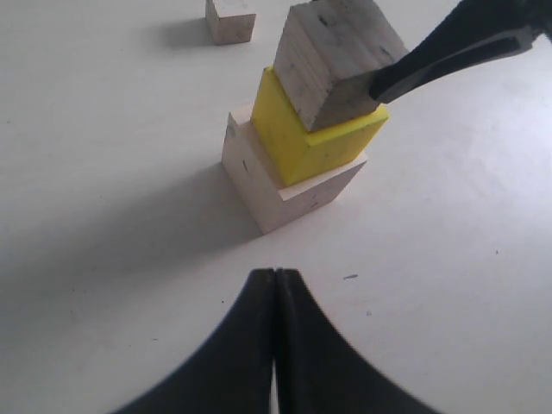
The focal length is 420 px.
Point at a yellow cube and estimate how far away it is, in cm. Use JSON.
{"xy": [302, 154], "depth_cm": 25.8}
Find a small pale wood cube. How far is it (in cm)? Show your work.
Position in the image: (230, 17)
Edge pixels: (207, 22), (254, 22)
Apparent span = 254 - 207 = 47 px
Actual span ≈ 5.0 cm
Distance from the camera = focal length * actual span / apparent span = 420 * 5.0 / 47 = 44.7 cm
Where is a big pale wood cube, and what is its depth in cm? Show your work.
Position in the image: (336, 42)
Edge pixels: (282, 83), (393, 30)
Apparent span = sqrt((393 - 282)^2 + (83 - 30)^2) = 123 px
Actual span ≈ 6.6 cm
Distance from the camera = focal length * actual span / apparent span = 420 * 6.6 / 123 = 22.5 cm
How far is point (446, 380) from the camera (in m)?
0.339
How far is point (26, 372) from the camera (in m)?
0.291
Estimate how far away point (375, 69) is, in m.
0.214
